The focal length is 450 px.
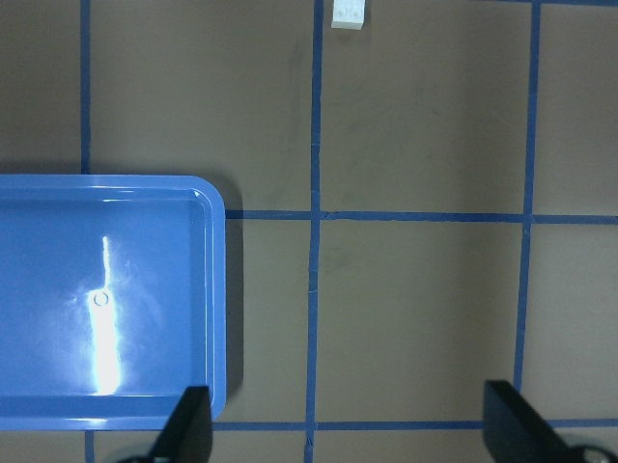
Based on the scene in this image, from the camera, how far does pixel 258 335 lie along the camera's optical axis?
50.2 cm

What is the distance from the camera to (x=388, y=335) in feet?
1.670

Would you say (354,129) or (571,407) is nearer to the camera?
(354,129)

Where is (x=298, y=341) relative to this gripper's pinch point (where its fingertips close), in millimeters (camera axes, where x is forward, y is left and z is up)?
(344, 25, -67)

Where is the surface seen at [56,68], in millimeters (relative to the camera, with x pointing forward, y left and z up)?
(470, 268, 172)

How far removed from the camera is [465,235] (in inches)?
19.85

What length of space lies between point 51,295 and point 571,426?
613 mm

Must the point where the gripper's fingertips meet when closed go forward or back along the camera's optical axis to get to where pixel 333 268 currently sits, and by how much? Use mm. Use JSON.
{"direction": "forward", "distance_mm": 340}

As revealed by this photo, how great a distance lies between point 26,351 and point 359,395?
373 millimetres

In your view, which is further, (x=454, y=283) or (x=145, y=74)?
(x=454, y=283)

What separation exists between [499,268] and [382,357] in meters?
0.166

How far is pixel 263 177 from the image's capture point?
0.489 m

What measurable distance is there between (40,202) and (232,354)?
0.264m

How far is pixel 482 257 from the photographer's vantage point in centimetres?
50.7

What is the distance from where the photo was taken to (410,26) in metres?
0.483

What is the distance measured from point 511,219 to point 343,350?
0.240 meters

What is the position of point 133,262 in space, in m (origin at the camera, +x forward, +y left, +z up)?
(0.488, 0.193, -0.034)

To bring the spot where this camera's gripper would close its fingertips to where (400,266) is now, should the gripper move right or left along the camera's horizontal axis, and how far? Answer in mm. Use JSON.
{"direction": "right", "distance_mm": 88}

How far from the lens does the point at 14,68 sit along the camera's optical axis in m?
0.468

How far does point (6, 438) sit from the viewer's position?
0.499 m

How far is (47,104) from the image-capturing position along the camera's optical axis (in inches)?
18.62

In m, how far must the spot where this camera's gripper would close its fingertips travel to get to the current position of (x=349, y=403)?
0.381

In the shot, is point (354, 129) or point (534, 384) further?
point (534, 384)

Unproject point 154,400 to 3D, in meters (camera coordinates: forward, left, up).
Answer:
(0.496, 0.173, -0.187)

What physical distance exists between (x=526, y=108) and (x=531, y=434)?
464mm
